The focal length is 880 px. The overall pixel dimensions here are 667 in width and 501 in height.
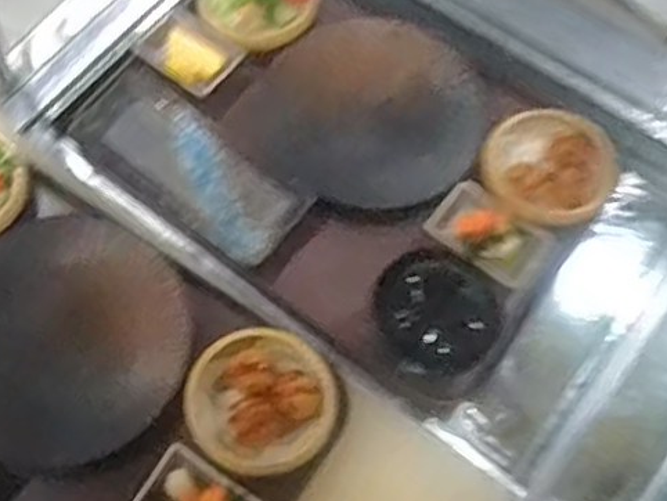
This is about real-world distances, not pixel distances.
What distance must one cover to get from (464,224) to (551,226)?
68 mm

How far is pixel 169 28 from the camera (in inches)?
31.41

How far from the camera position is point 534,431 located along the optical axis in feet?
2.391

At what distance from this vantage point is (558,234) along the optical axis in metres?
0.748

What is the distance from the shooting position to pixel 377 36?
0.830 meters

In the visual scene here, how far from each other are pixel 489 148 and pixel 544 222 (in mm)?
81

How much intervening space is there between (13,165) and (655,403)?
563mm

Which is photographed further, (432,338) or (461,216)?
(461,216)

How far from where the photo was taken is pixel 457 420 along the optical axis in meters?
0.731

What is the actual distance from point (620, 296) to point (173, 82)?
1.406 feet

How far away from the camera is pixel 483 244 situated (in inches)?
29.35

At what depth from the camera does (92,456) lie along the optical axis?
636 mm

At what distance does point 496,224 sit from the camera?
0.748m

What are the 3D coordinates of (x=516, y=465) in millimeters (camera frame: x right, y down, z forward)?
(137, 164, 708)

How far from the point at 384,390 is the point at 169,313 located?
0.627 feet

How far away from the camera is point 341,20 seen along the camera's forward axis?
0.829 meters

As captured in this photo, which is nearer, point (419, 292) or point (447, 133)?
point (419, 292)

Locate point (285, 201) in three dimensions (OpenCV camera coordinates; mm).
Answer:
(-42, -43, 757)

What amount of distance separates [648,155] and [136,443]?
0.525 meters

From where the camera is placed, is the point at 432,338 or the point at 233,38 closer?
the point at 432,338

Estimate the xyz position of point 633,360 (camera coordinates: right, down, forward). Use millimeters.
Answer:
(235, 87, 749)
